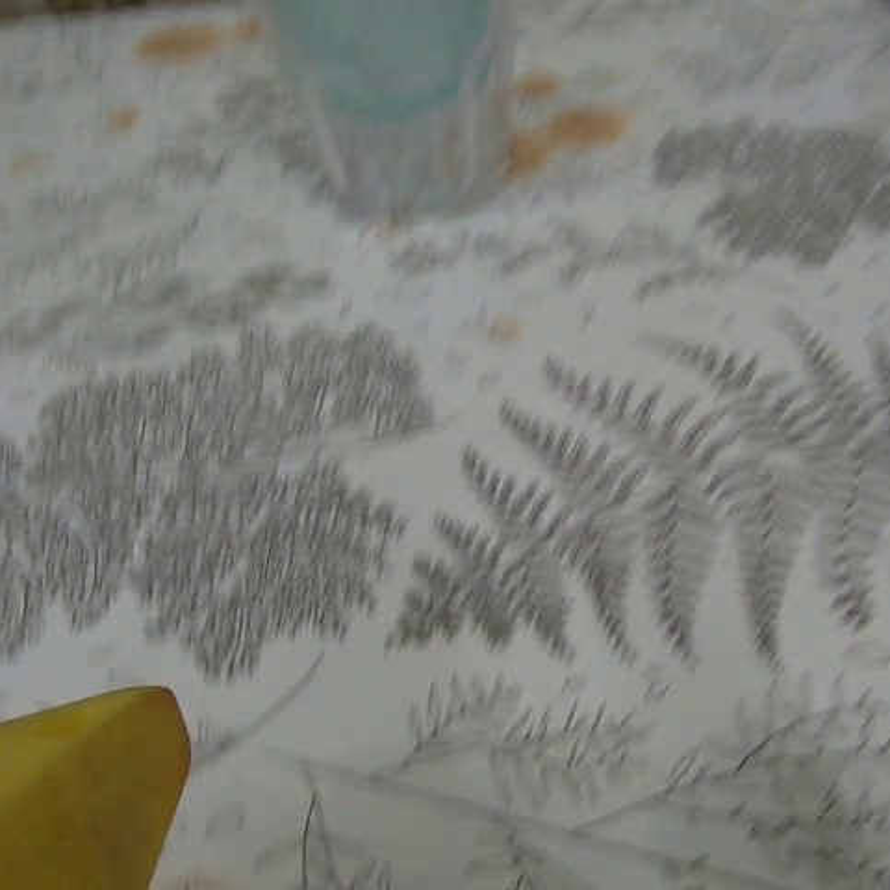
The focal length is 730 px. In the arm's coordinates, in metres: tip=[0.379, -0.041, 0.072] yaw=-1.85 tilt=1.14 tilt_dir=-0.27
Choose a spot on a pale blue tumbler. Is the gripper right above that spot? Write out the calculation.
Pale blue tumbler: pixel (403, 82)
Where the gripper would land: (552, 821)
Offset right in the picture ≈ -0.038 m
Offset up in the picture ≈ 0.180 m
Picture right, in the arm's axes = (cos(yaw), sin(yaw)) = (cos(-1.85), sin(-1.85)) = (-0.276, -0.961)
Picture up, in the arm's axes = (-sin(yaw), cos(yaw)) = (0.961, -0.276)
Move = offset right × picture right + offset up × picture up = -0.038 × (-0.276, -0.961) + 0.180 × (0.961, -0.276) = (0.183, -0.013) m
Goal = tip + move = (0.379, -0.041) + (0.183, -0.013) = (0.562, -0.054) m
Distance to move = √(0.183² + (-0.013)²) = 0.183 m
Lined up (within 0.02 m)? 0.183 ≥ 0.02, so no
